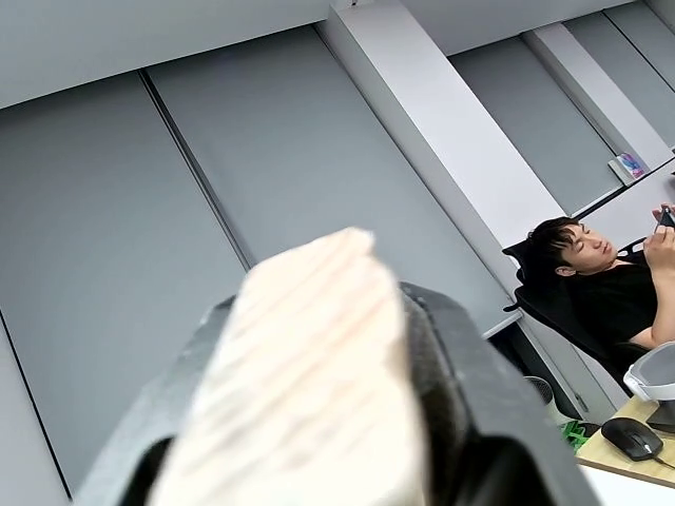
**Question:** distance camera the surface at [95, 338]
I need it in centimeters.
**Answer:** 128.0 centimeters

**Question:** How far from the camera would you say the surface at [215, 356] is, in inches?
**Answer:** 2.7 inches

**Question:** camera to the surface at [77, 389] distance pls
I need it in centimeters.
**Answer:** 122.4 centimeters

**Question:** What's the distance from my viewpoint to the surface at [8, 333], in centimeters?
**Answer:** 121.6 centimeters

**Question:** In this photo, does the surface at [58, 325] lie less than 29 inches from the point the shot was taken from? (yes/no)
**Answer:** no

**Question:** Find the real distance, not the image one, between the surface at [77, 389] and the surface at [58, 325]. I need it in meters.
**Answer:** 0.265 meters

